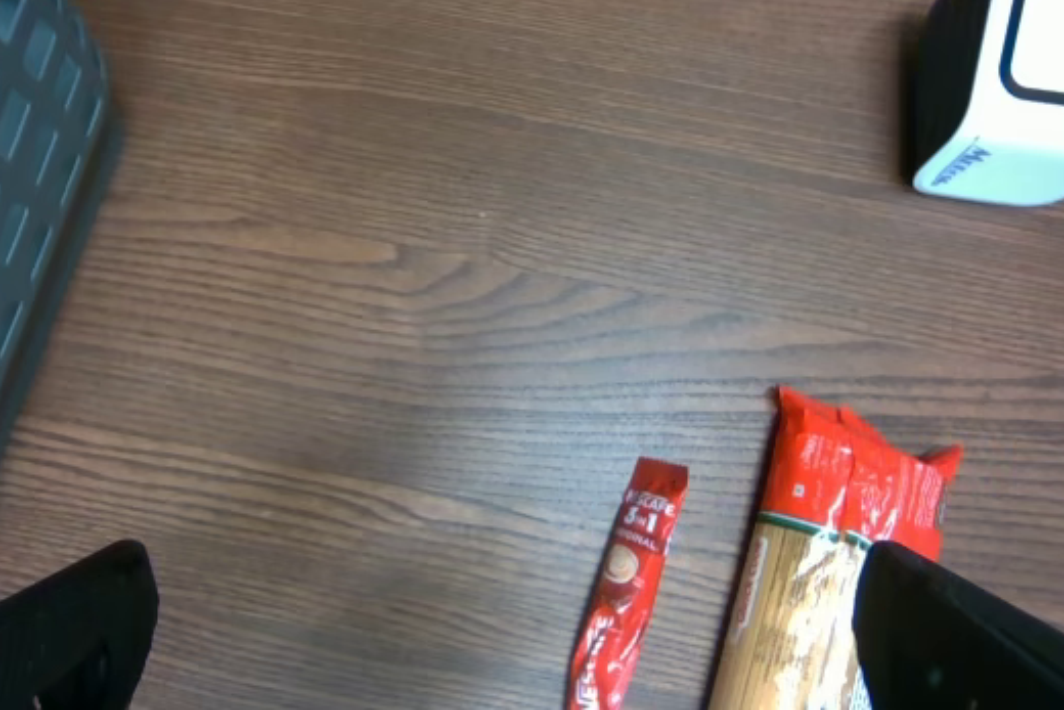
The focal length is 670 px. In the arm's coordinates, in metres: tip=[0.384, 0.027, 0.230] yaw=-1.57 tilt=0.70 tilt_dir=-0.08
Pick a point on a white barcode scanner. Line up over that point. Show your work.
White barcode scanner: at (1032, 72)
Where the gripper would land: (462, 531)
Gap right in the image ≈ 0.271 m
Gap up in the image ≈ 0.219 m
Image right, in the arm's axes = (cos(yaw), sin(yaw)) = (cos(-1.57), sin(-1.57)) = (0.001, -1.000)
Image up, in the arm's axes = (-sin(yaw), cos(yaw)) = (1.000, 0.001)
Move = gap right * image right + gap up * image up = 0.271 * (0.001, -1.000) + 0.219 * (1.000, 0.001) = (0.219, -0.271) m
Goal = tip + move = (0.384, 0.027) + (0.219, -0.271) = (0.603, -0.244) m
Length of the move = sqrt(0.219^2 + (-0.271)^2) = 0.348 m
Lined up before moving (within 0.02 m)? 0.348 >= 0.02, so no
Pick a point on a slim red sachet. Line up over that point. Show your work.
Slim red sachet: at (604, 661)
Where the gripper would land: (462, 531)
Gap right in the image ≈ 0.067 m
Gap up in the image ≈ -0.057 m
Image right, in the arm's axes = (cos(yaw), sin(yaw)) = (cos(-1.57), sin(-1.57)) = (0.001, -1.000)
Image up, in the arm's axes = (-sin(yaw), cos(yaw)) = (1.000, 0.001)
Move = gap right * image right + gap up * image up = 0.067 * (0.001, -1.000) + (-0.057) * (1.000, 0.001) = (-0.057, -0.067) m
Goal = tip + move = (0.384, 0.027) + (-0.057, -0.067) = (0.327, -0.040) m
Length of the move = sqrt((-0.057)^2 + (-0.067)^2) = 0.088 m
Lined up before moving (within 0.02 m)? 0.088 >= 0.02, so no
